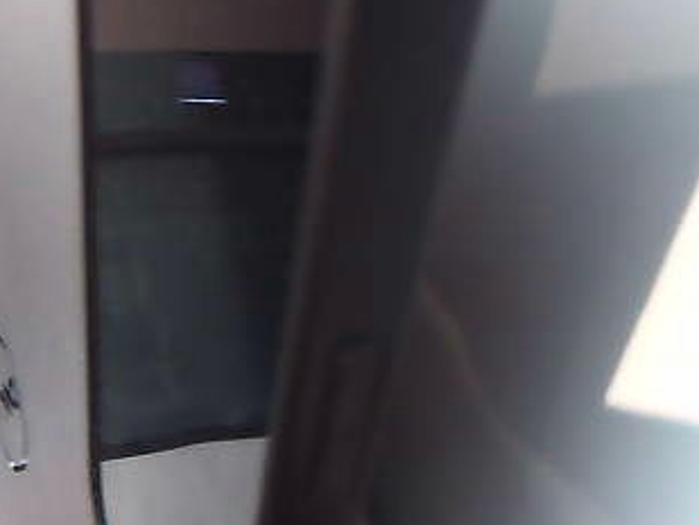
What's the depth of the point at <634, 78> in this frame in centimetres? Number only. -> 9.2
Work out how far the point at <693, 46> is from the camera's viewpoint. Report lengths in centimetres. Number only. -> 8.6
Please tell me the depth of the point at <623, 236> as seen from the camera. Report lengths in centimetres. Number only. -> 9.6
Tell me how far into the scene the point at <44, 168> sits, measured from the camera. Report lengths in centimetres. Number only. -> 21.6
